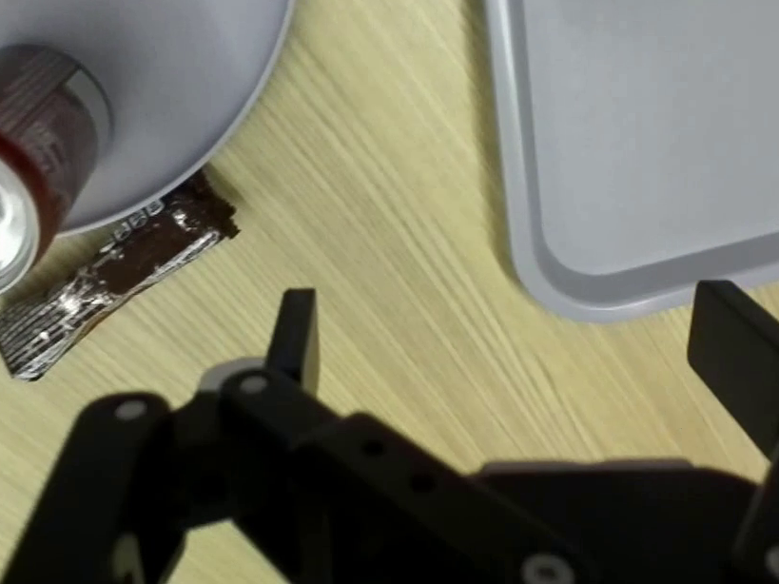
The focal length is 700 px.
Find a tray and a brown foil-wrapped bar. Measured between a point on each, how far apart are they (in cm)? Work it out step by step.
Tray: pixel (733, 68), depth ≈ 32.3 cm
Brown foil-wrapped bar: pixel (180, 225), depth ≈ 29.9 cm
Difference in the image plane ≈ 26.0 cm
Depth difference = 32.3 - 29.9 = 2.4 cm
Total distance = sqrt(difference in the image plane^2 + depth difference^2) = sqrt(26.0^2 + 2.4^2) = 26.1 cm
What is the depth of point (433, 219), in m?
0.336
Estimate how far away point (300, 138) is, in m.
0.310
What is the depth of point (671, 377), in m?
0.399
